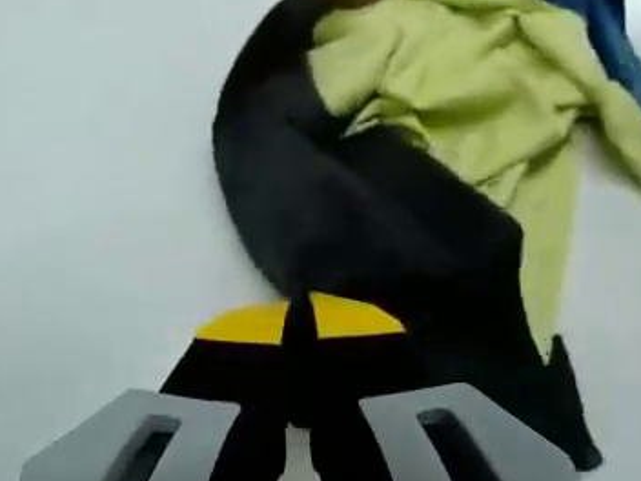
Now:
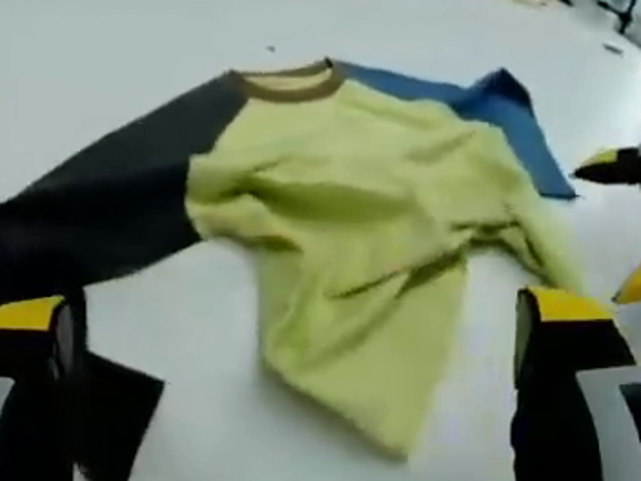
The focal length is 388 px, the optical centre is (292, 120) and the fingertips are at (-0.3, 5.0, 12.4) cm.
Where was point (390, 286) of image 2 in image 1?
[509, 179]
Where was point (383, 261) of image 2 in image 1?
[501, 153]
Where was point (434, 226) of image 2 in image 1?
[542, 111]
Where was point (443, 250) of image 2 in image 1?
[556, 133]
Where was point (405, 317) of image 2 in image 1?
[528, 207]
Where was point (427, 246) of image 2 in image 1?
[540, 132]
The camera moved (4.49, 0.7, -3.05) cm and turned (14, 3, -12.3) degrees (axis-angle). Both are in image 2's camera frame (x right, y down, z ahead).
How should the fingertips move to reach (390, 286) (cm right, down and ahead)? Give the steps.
Match in image 1: (509, 179)
Lens distortion: too large to triangulate
Depth ~ 21.0 cm
Right of the camera ~ 5.8 cm
Down from the camera ~ 9.9 cm
Offset = (right, down, depth) - fingertips = (5.8, 9.9, 21.0) - (-0.3, 5.0, 12.4) = (6.1, 4.9, 8.6) cm
Is that point where the fingertips would close? no
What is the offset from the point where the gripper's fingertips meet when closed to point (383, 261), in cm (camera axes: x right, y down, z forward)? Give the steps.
Match in image 1: (501, 153)
Lens distortion: too large to triangulate
Depth ~ 23.1 cm
Right of the camera ~ 5.8 cm
Down from the camera ~ 9.0 cm
Offset = (right, down, depth) - fingertips = (5.8, 9.0, 23.1) - (-0.3, 5.0, 12.4) = (6.1, 4.0, 10.7) cm
Is that point where the fingertips would close? no
